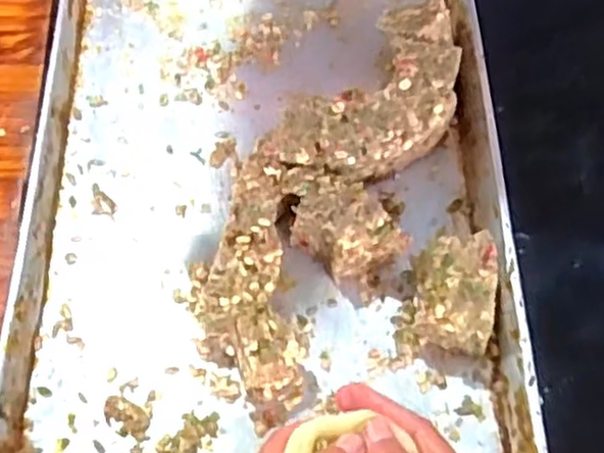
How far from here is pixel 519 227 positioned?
26.60 inches

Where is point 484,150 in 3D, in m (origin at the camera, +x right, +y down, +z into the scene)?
(0.161, -0.068, 0.664)

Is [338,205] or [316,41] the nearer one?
[338,205]

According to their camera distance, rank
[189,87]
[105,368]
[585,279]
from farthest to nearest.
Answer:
[189,87] → [585,279] → [105,368]

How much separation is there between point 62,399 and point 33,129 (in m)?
0.25

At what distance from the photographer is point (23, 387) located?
1.835 feet

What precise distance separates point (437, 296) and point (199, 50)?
35.0 centimetres

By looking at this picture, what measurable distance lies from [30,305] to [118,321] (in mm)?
74

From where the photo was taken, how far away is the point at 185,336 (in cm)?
60.0

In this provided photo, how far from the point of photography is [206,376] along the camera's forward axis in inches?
22.99

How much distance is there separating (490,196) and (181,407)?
313 millimetres

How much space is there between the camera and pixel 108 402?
0.56m

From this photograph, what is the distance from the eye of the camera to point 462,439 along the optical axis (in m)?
0.58

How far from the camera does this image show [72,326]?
0.60 meters

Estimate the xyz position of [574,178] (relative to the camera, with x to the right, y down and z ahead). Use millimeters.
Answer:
(253, -45, 702)

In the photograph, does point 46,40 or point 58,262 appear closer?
point 58,262

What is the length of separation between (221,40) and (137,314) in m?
0.30

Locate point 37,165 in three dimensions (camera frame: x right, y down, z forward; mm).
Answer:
(-231, -53, 616)

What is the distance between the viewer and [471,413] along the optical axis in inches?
23.22

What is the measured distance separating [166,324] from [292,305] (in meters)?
0.11

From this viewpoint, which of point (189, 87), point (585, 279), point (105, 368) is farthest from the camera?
point (189, 87)

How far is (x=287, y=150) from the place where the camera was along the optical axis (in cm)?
62.1
